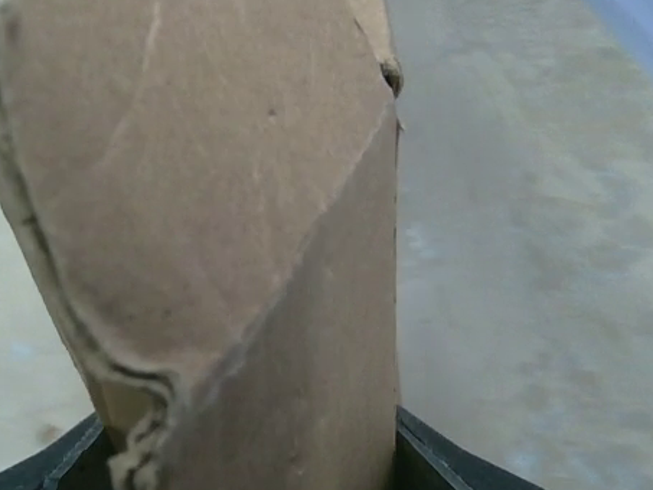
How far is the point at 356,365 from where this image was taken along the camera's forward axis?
107mm

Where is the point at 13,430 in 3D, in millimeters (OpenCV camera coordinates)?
(-210, 124, 393)

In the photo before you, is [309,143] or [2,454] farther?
[2,454]

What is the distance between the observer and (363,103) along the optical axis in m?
0.105

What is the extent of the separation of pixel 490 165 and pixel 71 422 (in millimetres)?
351

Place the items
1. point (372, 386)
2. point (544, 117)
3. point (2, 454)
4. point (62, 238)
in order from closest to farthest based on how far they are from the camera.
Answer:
point (62, 238), point (372, 386), point (2, 454), point (544, 117)

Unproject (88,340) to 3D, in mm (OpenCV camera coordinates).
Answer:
(-32, 13, 80)

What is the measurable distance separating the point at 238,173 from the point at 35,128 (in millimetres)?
28

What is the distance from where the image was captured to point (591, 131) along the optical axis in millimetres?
497

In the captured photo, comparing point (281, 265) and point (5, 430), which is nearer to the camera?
point (281, 265)

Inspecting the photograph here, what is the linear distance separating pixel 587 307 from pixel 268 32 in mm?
382

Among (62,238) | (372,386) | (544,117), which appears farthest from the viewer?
(544,117)

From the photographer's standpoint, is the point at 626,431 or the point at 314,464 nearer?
the point at 314,464

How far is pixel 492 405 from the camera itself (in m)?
0.397

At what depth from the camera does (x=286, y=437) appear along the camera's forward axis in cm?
9.3

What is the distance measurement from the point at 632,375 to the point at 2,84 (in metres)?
0.413

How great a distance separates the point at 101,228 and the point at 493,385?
36.0 centimetres

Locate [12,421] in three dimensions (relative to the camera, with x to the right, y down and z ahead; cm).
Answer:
(-21.2, 11.9, 39.6)

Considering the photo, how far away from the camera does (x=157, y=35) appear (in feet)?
0.297

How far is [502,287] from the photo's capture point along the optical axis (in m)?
0.436

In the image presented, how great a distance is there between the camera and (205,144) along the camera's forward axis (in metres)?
0.091

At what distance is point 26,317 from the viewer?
1.419ft

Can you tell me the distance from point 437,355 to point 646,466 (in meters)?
0.135
